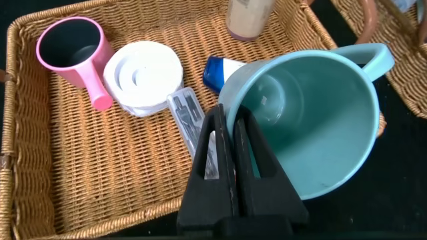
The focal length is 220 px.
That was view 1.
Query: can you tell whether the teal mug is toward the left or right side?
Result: Right.
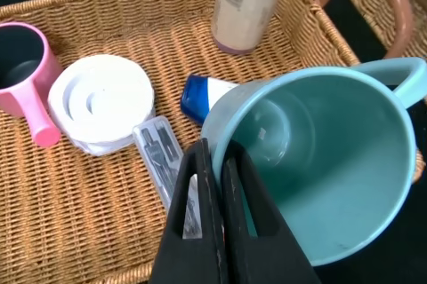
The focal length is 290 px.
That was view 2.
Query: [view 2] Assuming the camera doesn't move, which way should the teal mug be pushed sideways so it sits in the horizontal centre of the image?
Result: Left.
